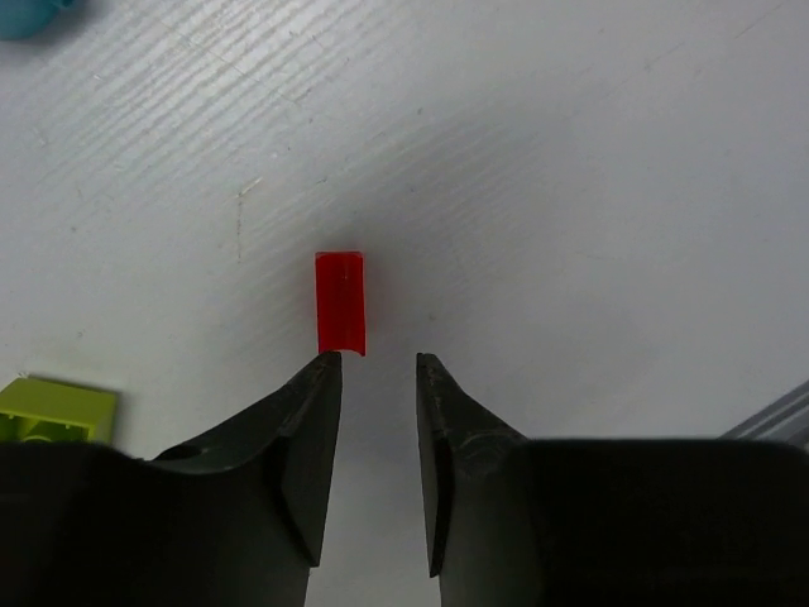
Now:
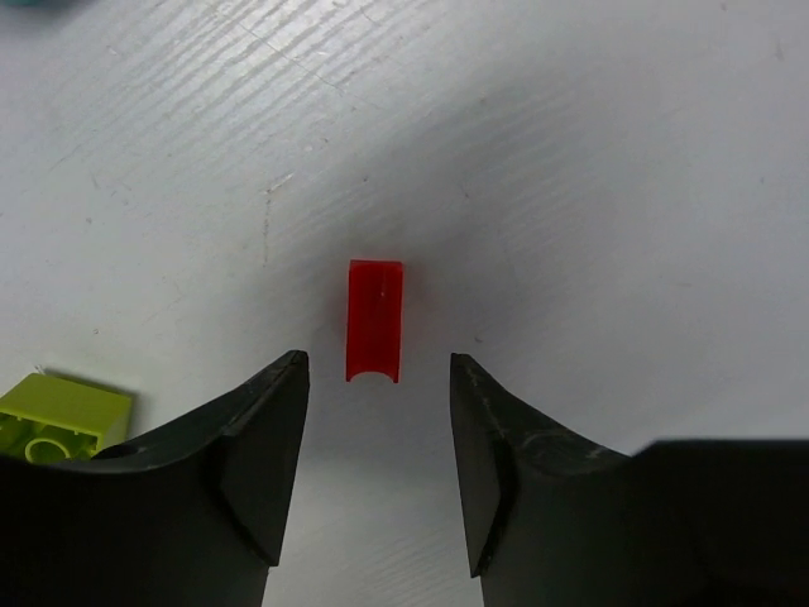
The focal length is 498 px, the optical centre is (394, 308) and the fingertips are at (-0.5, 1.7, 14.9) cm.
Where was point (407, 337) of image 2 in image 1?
[369, 318]
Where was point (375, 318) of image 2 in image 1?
[341, 300]
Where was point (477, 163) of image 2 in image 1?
[420, 163]
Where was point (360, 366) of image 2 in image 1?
[331, 344]
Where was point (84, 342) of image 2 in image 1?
[67, 345]
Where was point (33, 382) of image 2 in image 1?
[21, 385]
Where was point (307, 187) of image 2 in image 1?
[274, 189]
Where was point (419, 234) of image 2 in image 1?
[374, 226]
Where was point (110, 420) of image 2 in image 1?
[99, 414]
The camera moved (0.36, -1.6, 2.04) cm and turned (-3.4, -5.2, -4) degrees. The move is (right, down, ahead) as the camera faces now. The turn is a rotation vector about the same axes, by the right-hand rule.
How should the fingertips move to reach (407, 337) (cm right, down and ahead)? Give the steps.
Same point in image 1: (369, 318)
Lens distortion: small
Without the rotation = (369, 318) rotated by (3.4, 5.2, 4) degrees = (415, 288)
Disparity in y = 288 - 337 = -49 px
Pixels from centre = 288 - 308 = -20 px
Depth = (focal length * move down - pixels from centre * move ahead) / disparity = (498 * (-1.6) - (-20) * 2.04) / (-49) = (-796.8 - (-40.8)) / (-49) = -756 / (-49) = 15.4 cm
Right of the camera = (x - centre x) * depth / focal length = (407 - 394) * 15.4 / 498 = 0.4 cm
Down from the camera = (y - centre y) * depth / focal length = (337 - 308) * 15.4 / 498 = 0.9 cm
From the fingertips = (right, down, depth) - fingertips = (0.4, 0.9, 15.4) - (-0.5, 1.7, 14.9) = (0.9, -0.8, 0.5) cm
Between the fingers? maybe
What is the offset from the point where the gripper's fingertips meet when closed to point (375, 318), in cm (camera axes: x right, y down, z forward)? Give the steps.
Same point in image 1: (341, 300)
Lens distortion: small
Without the rotation = (341, 300) rotated by (3.4, 5.2, 4) degrees = (388, 268)
Disparity in y = 268 - 318 = -50 px
Pixels from centre = 268 - 308 = -40 px
Depth = (focal length * move down - pixels from centre * move ahead) / disparity = (498 * (-1.6) - (-40) * 2.04) / (-50) = (-796.8 - (-81.6)) / (-50) = -715.2 / (-50) = 14.3 cm
Right of the camera = (x - centre x) * depth / focal length = (375 - 394) * 14.3 / 498 = -0.5 cm
Down from the camera = (y - centre y) * depth / focal length = (318 - 308) * 14.3 / 498 = 0.3 cm
From the fingertips = (right, down, depth) - fingertips = (-0.5, 0.3, 14.3) - (-0.5, 1.7, 14.9) = (0.0, -1.4, -0.6) cm
Between the fingers? maybe
